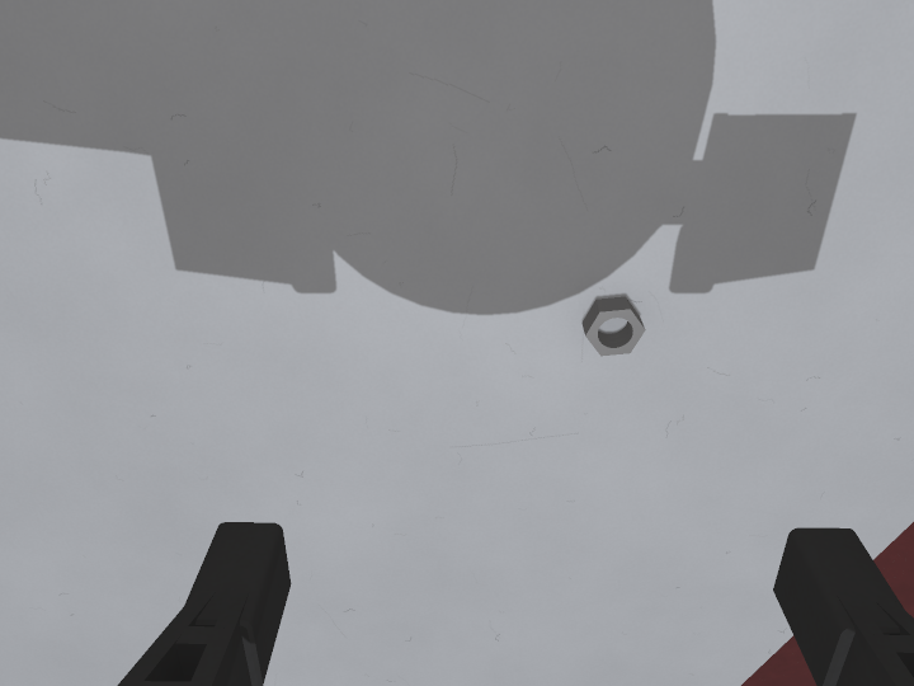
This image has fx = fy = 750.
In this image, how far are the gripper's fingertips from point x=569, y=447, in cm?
9.9 cm.

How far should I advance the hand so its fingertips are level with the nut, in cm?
8.2 cm.

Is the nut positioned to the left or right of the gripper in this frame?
Right.

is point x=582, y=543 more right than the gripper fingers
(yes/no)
Yes.

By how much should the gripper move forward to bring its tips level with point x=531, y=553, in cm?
8.9 cm.

